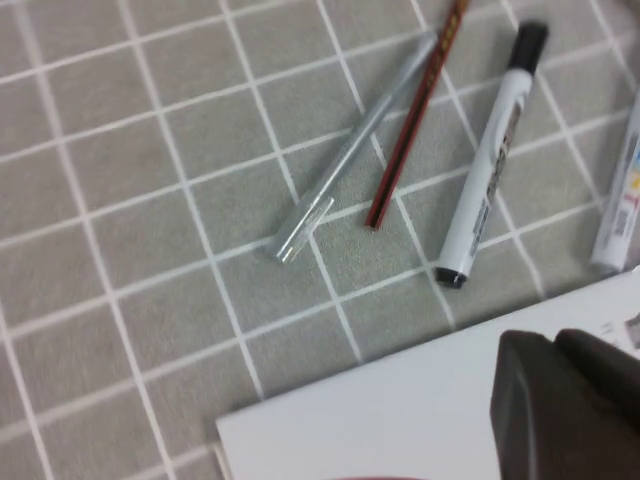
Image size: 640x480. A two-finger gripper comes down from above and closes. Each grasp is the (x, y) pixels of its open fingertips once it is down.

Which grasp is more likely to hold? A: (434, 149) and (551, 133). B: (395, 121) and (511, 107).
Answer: A

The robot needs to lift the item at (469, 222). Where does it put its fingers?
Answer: [[455, 139], [523, 164]]

